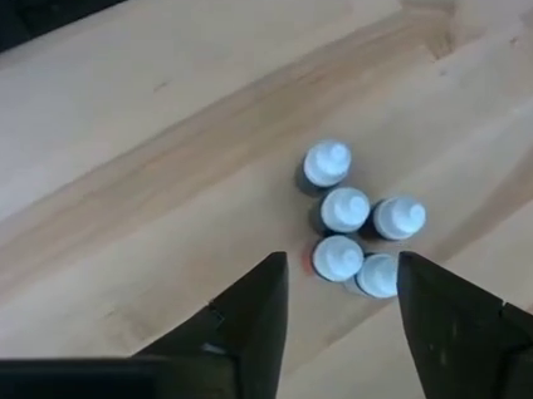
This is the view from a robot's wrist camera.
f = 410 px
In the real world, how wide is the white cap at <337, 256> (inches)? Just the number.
0.7
